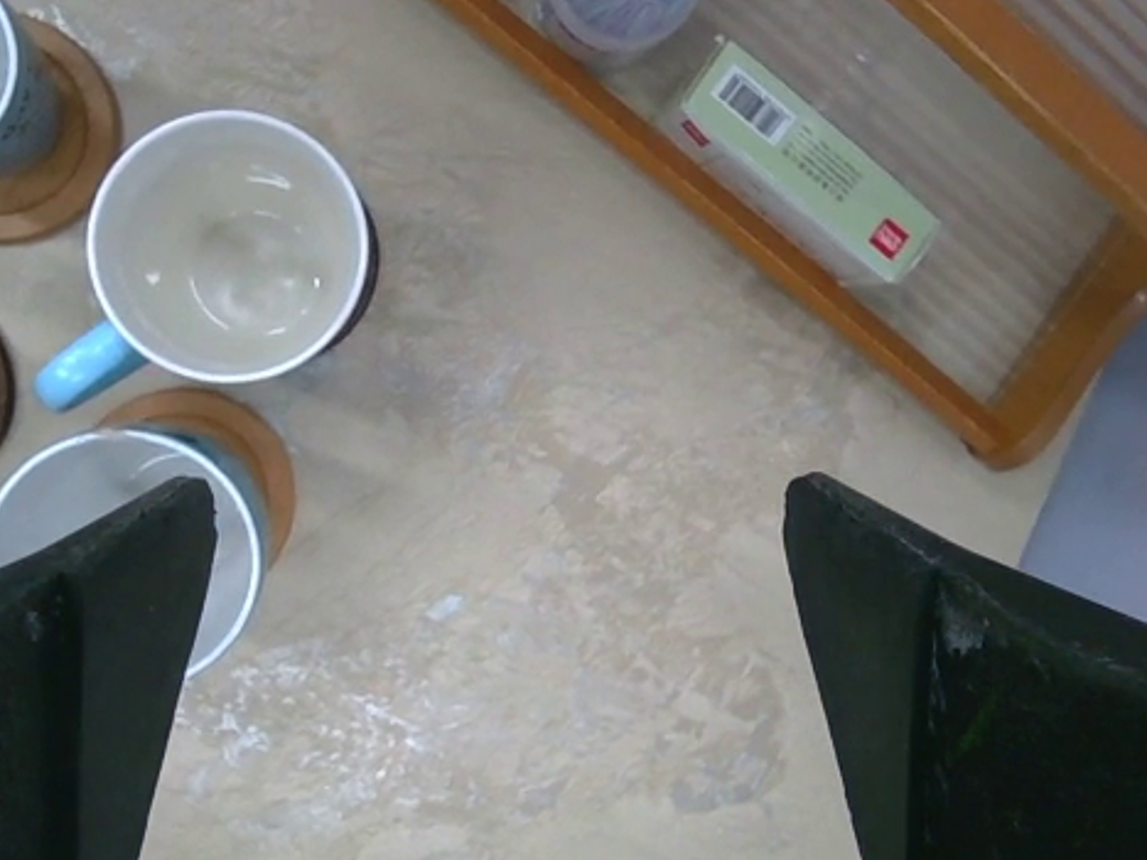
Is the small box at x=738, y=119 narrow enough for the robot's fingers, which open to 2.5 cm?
no
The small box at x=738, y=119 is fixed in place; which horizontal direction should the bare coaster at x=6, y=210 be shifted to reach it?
right
